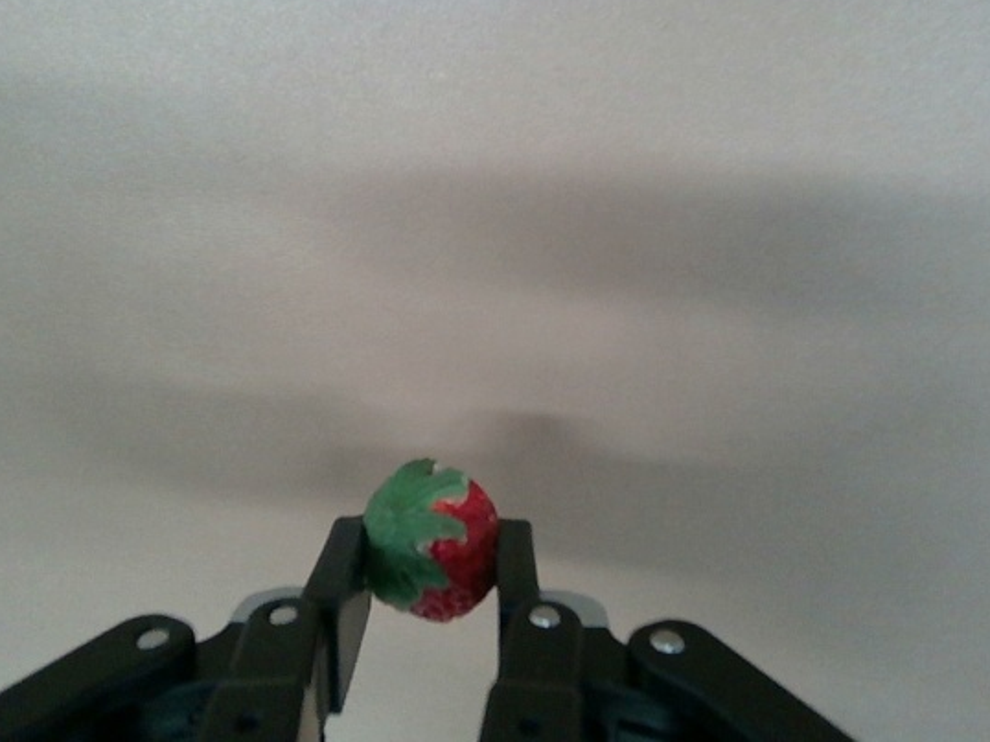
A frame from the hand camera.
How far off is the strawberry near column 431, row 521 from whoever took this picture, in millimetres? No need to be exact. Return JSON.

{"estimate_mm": 147}

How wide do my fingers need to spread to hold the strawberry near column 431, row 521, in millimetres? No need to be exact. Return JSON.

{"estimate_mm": 27}

